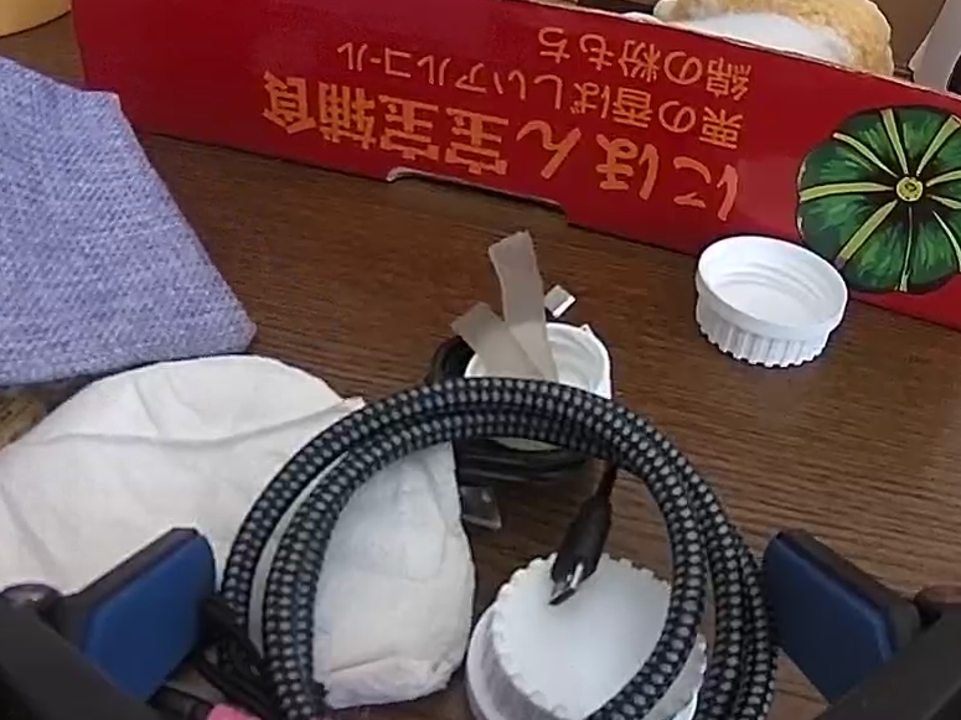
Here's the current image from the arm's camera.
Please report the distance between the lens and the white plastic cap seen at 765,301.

23.7 cm.

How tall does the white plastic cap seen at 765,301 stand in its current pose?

1.7 cm.

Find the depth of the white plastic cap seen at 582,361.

19.4 cm.

